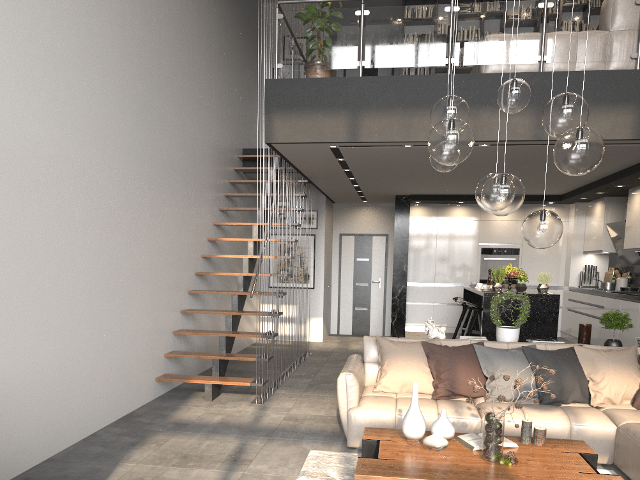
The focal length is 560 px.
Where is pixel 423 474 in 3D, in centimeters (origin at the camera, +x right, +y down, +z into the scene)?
(57, 127, 289)

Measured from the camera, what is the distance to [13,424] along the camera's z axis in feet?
11.9

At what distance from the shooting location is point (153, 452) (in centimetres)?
414

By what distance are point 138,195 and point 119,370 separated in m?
1.71

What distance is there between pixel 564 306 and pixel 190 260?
6486mm

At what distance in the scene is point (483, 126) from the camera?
5.46 meters

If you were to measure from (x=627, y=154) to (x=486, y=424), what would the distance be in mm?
4068

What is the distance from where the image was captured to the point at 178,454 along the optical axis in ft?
13.5

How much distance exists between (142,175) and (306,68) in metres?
1.92

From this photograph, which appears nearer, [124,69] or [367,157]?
[124,69]

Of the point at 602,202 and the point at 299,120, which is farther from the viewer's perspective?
the point at 602,202

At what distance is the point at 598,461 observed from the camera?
396 centimetres

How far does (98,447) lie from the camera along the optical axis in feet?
13.9

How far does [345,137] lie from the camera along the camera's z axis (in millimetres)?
5635

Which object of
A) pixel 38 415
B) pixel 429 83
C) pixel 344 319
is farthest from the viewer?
pixel 344 319

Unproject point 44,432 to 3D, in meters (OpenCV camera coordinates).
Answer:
(-2.03, 1.40, 3.93)

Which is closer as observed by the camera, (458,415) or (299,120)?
(458,415)

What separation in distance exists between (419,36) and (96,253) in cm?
357

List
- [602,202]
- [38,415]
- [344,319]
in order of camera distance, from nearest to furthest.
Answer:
[38,415]
[602,202]
[344,319]

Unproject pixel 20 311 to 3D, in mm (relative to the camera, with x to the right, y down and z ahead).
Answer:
(-2040, 485, 3768)

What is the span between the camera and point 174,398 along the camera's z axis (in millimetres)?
5813

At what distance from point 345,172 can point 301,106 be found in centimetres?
193

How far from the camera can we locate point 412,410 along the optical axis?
3.40 metres
